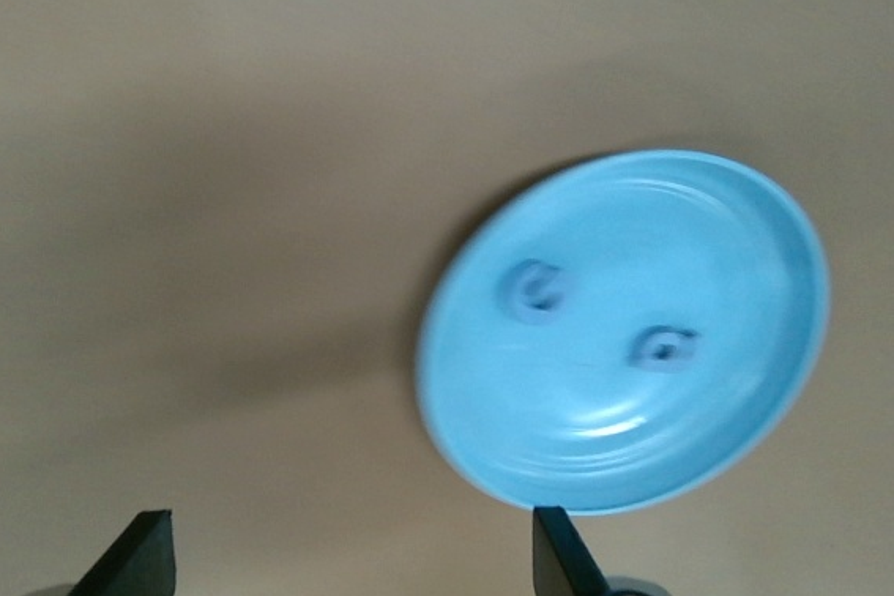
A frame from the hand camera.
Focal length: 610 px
To be level with the blue plate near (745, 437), the gripper must still advance 0.154 metres.
The blue plate lies to the gripper's right.
